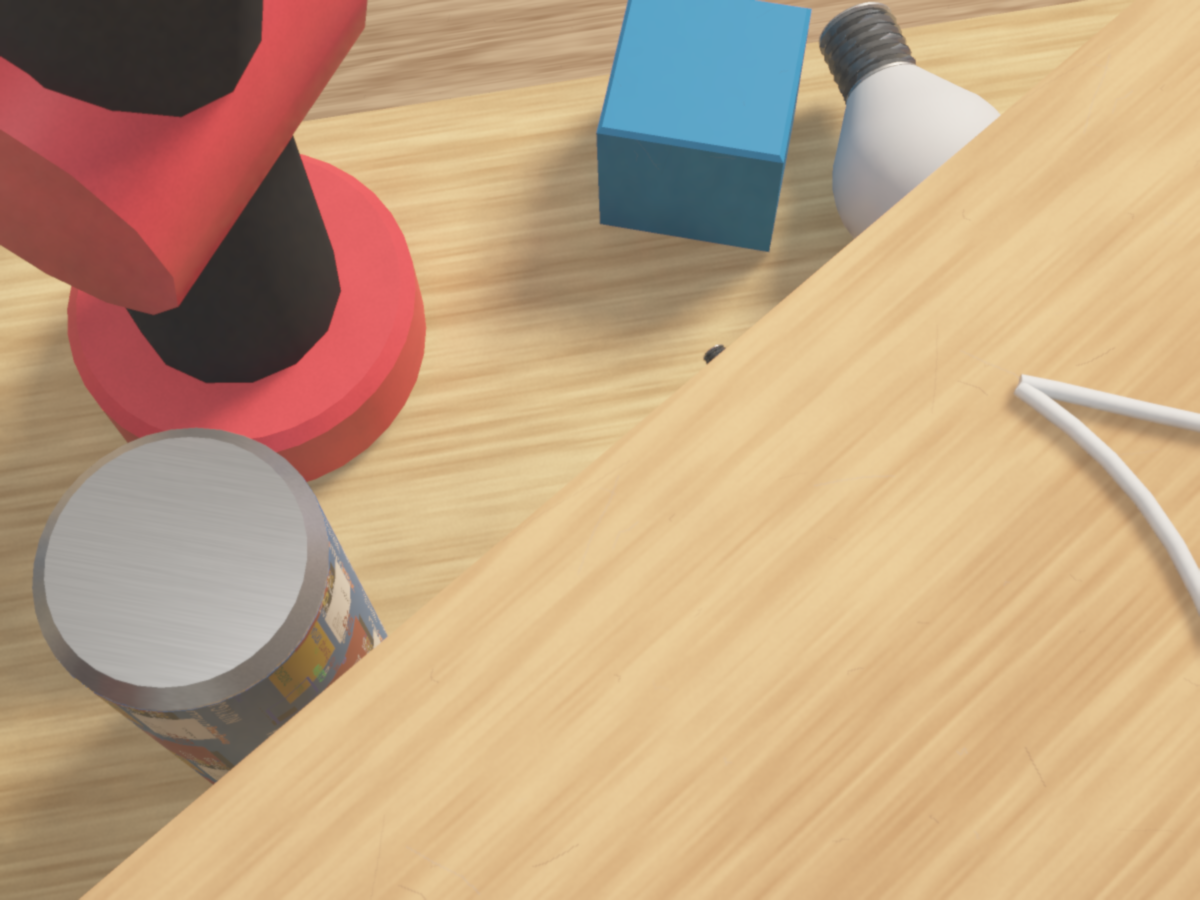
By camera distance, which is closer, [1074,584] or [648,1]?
[1074,584]

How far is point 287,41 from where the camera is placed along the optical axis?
360 millimetres

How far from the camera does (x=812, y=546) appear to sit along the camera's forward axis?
27.3 centimetres

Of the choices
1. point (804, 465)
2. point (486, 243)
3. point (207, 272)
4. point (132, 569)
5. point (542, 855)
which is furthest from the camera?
point (486, 243)

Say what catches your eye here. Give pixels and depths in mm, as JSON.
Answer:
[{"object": "block", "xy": [700, 118], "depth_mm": 473}]

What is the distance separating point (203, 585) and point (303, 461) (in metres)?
0.125

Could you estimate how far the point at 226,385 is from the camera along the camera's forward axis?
46.6 cm

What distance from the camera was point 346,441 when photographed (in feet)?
1.566

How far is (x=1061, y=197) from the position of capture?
0.977 ft

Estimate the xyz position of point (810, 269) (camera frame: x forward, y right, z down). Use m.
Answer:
(0.516, 0.068, -0.058)

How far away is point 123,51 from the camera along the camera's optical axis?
0.308 metres

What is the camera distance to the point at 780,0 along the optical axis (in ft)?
5.117

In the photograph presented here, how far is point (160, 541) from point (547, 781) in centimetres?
13.5

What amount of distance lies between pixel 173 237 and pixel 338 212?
143 mm

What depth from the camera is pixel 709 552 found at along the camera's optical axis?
27.3cm

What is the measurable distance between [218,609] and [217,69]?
0.115 meters

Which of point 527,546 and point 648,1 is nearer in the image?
point 527,546

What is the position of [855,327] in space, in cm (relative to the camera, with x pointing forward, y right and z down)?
(28.9, 4.6, -2.2)
